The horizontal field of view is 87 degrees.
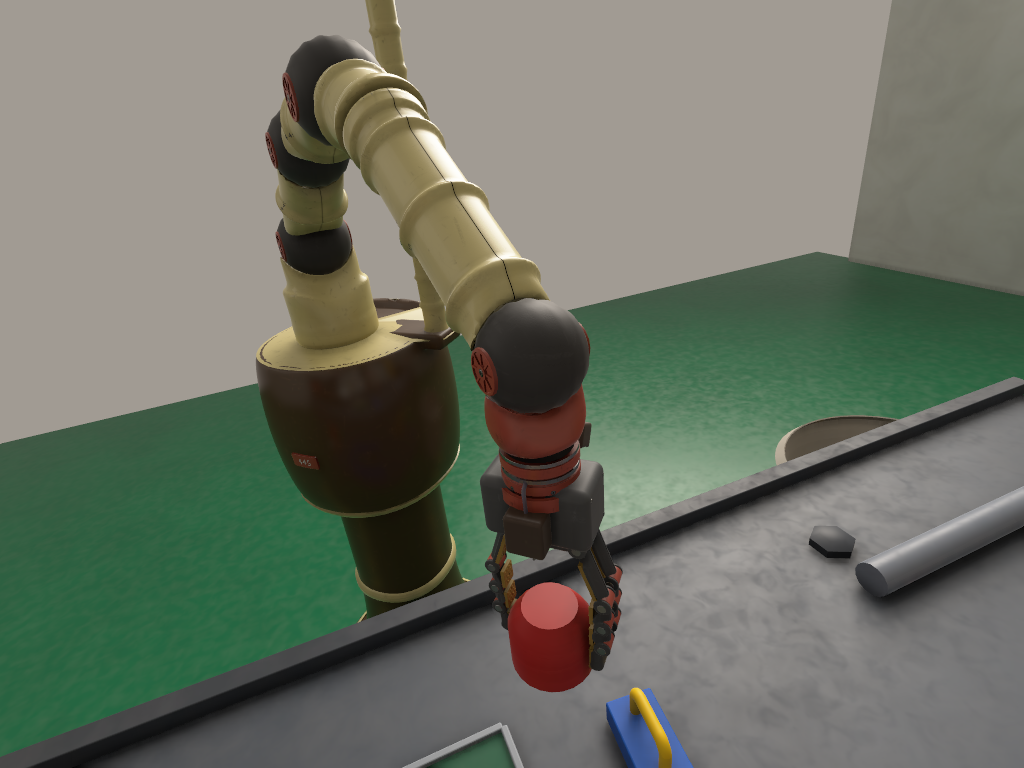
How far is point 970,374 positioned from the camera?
287.4 cm

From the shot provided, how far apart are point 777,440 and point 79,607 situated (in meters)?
2.973

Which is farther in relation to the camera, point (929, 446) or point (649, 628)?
point (929, 446)

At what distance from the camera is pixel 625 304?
4.485 meters

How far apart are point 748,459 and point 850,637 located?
1.895m

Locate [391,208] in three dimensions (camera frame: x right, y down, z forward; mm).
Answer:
(-100, -146, 446)

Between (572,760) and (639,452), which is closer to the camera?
(572,760)

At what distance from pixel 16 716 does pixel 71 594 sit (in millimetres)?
531

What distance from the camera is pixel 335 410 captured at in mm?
952

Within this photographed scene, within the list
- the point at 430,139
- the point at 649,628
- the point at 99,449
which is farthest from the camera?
the point at 99,449

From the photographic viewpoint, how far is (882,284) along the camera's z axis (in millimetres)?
4265

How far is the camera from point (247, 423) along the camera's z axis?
3255 mm

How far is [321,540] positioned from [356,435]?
1.459 m

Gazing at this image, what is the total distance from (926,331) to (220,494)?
4206 millimetres

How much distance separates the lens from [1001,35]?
3.512 meters

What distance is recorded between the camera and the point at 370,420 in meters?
0.971

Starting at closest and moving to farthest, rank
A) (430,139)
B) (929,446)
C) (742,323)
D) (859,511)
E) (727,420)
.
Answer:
(430,139), (859,511), (929,446), (727,420), (742,323)

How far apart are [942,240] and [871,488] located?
14.622 feet

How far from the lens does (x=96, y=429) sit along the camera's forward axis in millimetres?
3402

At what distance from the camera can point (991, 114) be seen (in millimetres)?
3665

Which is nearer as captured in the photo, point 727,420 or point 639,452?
point 639,452

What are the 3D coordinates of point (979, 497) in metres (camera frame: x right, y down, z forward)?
(0.713, 0.173, 0.821)

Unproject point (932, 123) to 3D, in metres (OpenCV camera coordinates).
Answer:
(3.132, -1.940, 4.007)
